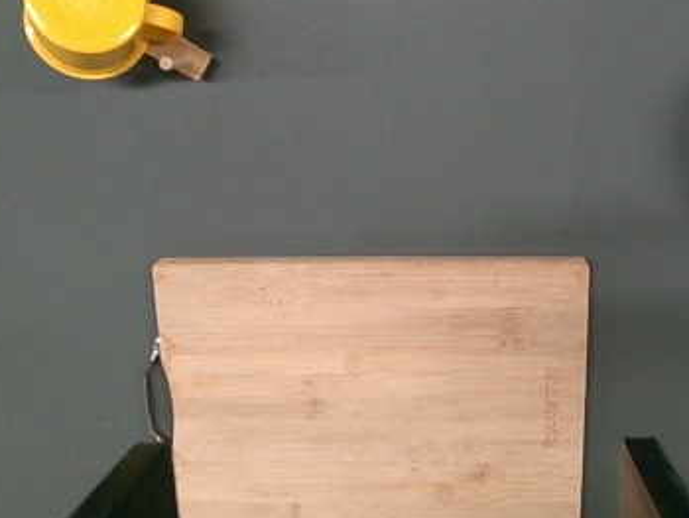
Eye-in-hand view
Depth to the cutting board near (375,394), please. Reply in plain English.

It's roughly 23.4 in from the lens.

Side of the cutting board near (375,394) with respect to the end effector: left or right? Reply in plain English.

Left, no doubt.

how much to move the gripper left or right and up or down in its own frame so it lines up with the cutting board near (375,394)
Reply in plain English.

Go 1.9 in to the left and 5.0 in down.

